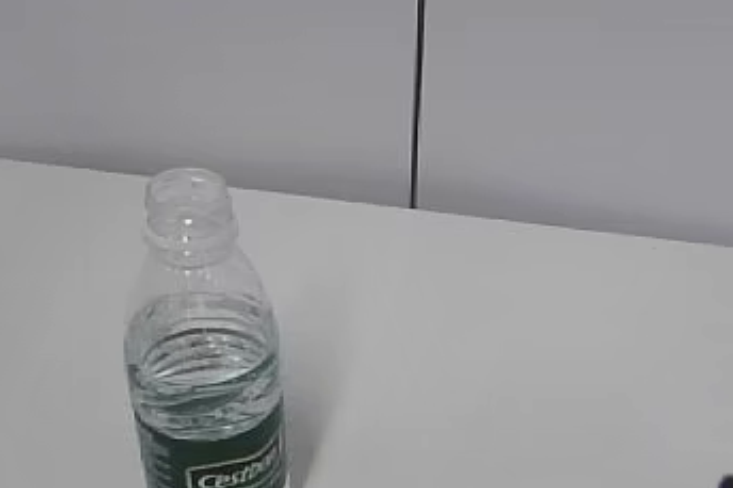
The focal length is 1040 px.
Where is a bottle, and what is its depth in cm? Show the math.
Pixel: (212, 384)
Edge pixels: (125, 371), (280, 358)
Apparent size = √((280 - 125)² + (371 - 358)²) = 156 px
True size ≈ 5.9 cm
Distance = focal length × true size / apparent size = 1040 × 5.9 / 156 = 39.3 cm
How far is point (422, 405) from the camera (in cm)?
54.8
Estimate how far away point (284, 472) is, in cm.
45.9
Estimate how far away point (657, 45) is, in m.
0.62
